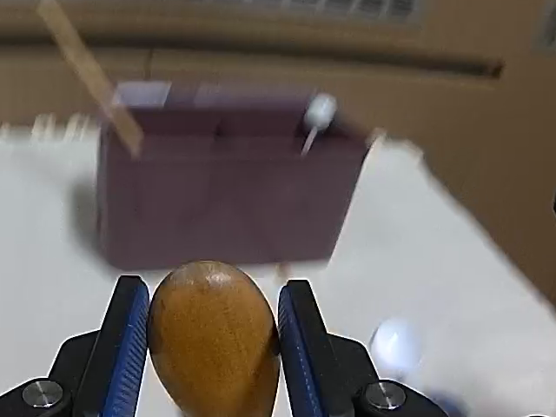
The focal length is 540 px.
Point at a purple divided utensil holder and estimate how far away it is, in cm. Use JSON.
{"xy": [220, 184], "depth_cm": 34.4}
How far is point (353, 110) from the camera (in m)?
0.578
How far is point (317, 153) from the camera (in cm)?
35.1
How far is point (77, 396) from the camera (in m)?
0.080
